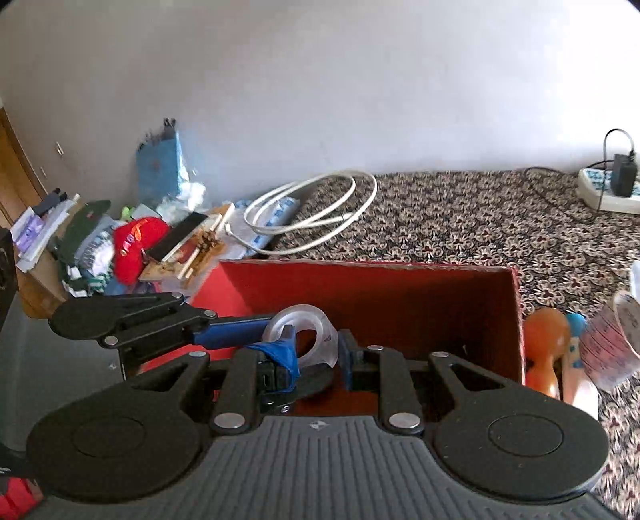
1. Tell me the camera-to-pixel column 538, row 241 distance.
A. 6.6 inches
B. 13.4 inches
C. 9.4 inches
B.
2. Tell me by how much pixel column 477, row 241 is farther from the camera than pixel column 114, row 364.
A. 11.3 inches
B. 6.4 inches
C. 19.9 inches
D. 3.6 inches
A.
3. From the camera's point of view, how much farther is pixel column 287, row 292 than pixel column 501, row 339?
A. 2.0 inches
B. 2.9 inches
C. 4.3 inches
C.
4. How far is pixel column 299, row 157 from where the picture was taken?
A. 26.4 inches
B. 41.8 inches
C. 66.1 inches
A.
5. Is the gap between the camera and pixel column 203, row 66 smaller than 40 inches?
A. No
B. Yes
B.
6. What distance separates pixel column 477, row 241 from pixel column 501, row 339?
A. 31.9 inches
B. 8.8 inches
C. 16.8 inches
B.
